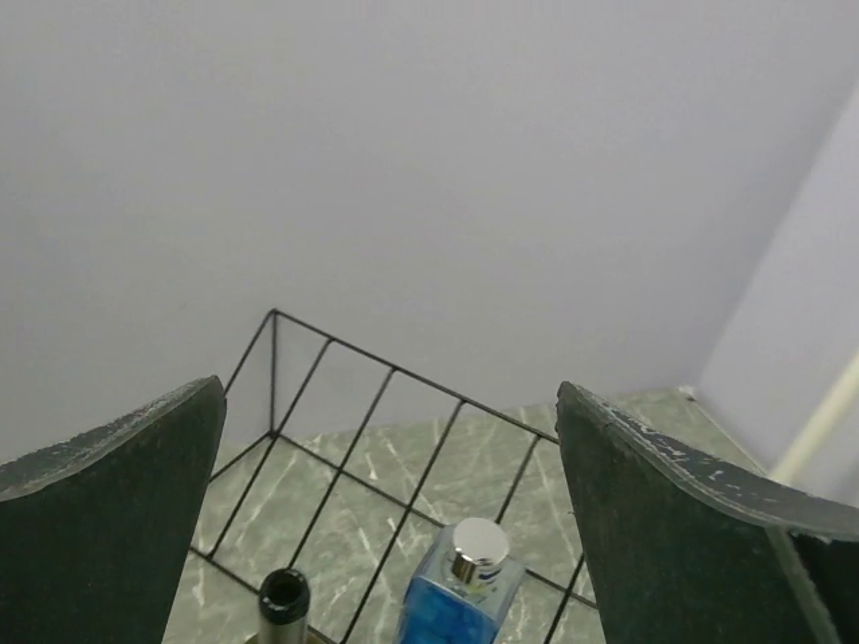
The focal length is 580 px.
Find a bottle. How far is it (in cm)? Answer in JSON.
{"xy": [466, 580], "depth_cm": 33.7}
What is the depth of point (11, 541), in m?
0.07
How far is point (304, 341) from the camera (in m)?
0.74
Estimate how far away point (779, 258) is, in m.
0.92
